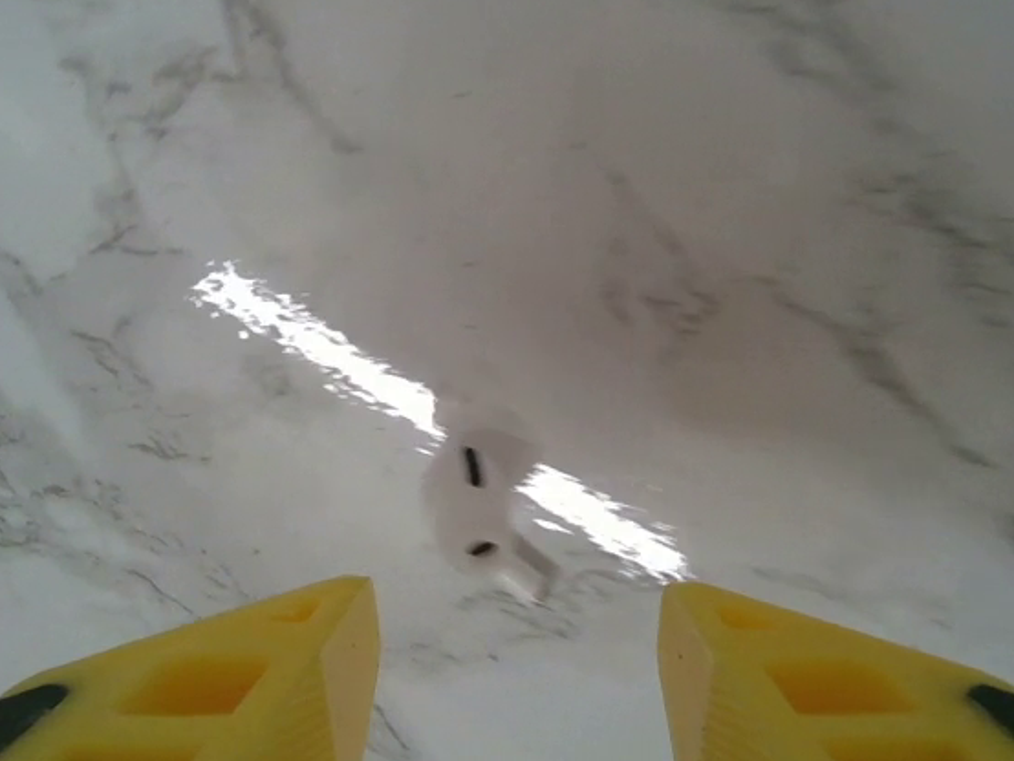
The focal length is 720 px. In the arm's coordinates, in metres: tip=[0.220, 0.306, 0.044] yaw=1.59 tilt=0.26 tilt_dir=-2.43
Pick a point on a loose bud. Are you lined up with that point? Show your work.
Loose bud: pixel (480, 513)
Spot straight below the gripper: (554, 488)
Error right in the picture ≈ -0.013 m
Error up in the picture ≈ -0.006 m
Picture right, in the arm's axes = (cos(yaw), sin(yaw)) = (cos(1.59), sin(1.59)) = (-0.019, 1.000)
Picture up, in the arm's axes = (-sin(yaw), cos(yaw)) = (-1.000, -0.019)
Move = error right × picture right + error up × picture up = -0.013 × (-0.019, 1.000) + (-0.006) × (-1.000, -0.019) = (0.006, -0.013) m
Target = tip + move = (0.220, 0.306) + (0.006, -0.013) = (0.226, 0.293) m
Distance to move = √(0.006² + (-0.013)²) = 0.014 m
Lined up (within 0.02 m)? 0.014 < 0.02, so yes
